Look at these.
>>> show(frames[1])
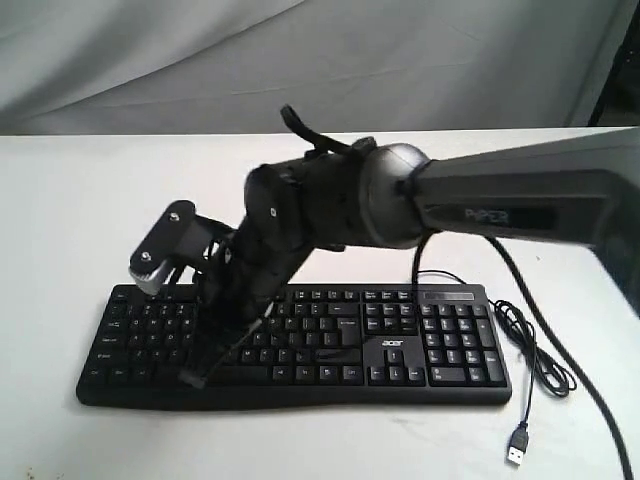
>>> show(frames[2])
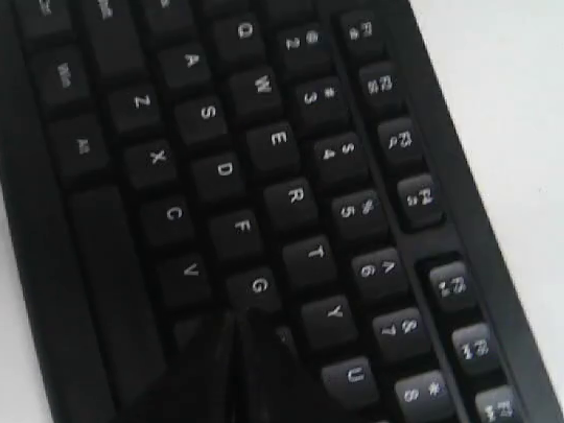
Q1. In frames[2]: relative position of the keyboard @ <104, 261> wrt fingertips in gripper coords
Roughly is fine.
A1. left by 4 cm / up by 1 cm / forward by 4 cm

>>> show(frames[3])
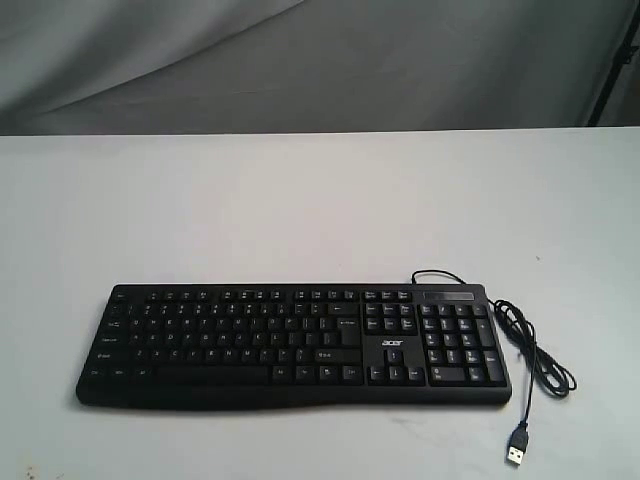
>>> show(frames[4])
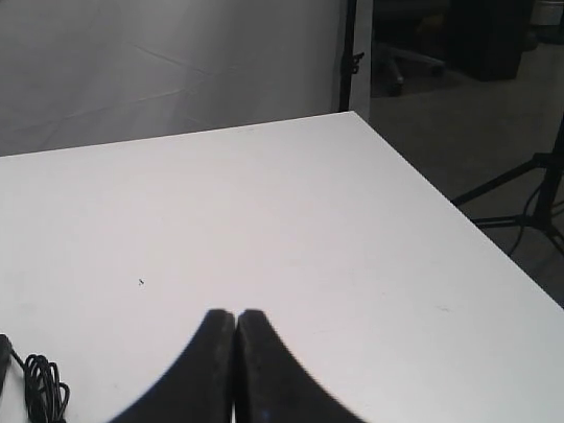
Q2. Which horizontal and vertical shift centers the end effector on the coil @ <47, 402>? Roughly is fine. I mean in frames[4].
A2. left by 12 cm / down by 15 cm

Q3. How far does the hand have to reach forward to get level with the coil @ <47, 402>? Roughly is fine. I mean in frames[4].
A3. roughly 18 cm

